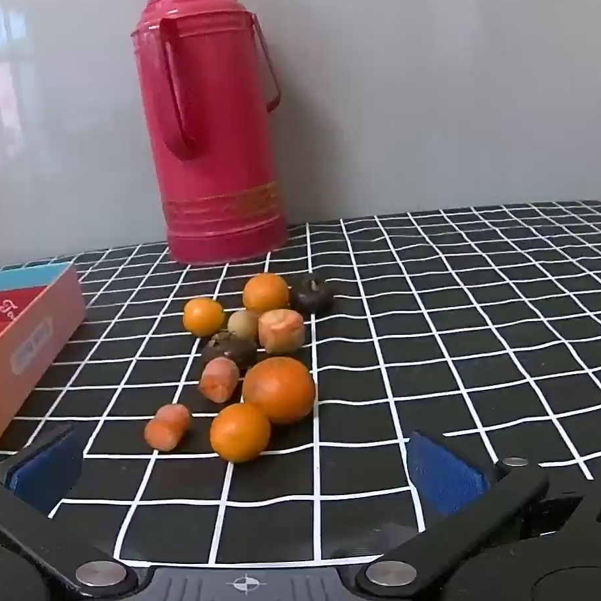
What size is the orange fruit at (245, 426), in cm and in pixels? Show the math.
Real span ~ 3.3 cm
Edges: (218, 454), (261, 411)
Span in pixels = sqrt((261 - 218)**2 + (454 - 411)**2) = 61 px
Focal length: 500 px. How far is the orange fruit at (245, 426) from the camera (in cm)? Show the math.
Distance from the camera = focal length * real span / span in pixels = 500 * 3.3 / 61 = 27.0 cm
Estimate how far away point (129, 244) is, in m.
0.75
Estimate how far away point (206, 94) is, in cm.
50.8
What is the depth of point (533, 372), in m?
0.29
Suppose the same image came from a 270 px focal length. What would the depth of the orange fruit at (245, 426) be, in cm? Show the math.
Distance from the camera = focal length * real span / span in pixels = 270 * 3.3 / 61 = 14.6 cm
